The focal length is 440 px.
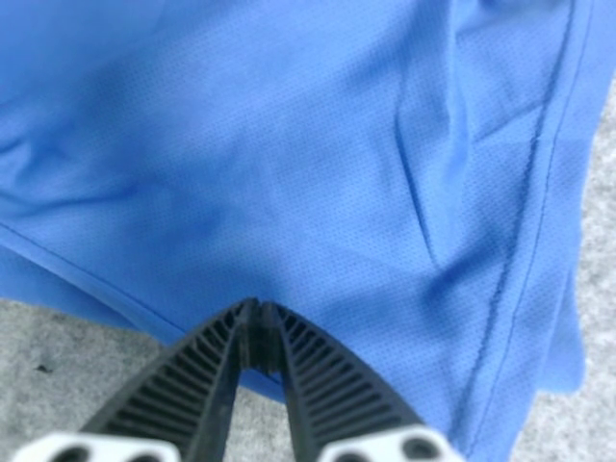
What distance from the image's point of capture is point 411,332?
0.14m

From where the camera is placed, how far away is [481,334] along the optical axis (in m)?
0.14

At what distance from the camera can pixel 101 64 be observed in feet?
0.52

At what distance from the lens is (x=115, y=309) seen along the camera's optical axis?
0.14 m

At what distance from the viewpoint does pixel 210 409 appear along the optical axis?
0.09 meters

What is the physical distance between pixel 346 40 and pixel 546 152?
8.0 centimetres

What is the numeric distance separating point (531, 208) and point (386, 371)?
74 mm

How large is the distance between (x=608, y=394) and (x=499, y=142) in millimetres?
90

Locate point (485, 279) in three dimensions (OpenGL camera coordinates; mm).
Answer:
(61, -18, -146)

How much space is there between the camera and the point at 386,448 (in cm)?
7.5

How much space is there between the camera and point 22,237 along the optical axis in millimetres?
155

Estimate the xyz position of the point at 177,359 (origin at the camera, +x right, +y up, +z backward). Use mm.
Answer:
(-27, -29, -95)

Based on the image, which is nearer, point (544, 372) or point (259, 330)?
point (259, 330)

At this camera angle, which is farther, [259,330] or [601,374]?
[601,374]

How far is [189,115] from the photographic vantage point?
6.14 inches

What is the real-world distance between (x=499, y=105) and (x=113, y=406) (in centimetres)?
14.9

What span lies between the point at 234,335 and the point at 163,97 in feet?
0.31

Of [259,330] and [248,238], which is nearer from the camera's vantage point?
[259,330]

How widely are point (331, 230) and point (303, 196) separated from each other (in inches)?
0.60

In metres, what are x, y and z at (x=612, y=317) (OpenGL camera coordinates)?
(0.103, -0.030, -0.145)

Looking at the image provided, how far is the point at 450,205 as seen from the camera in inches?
5.95
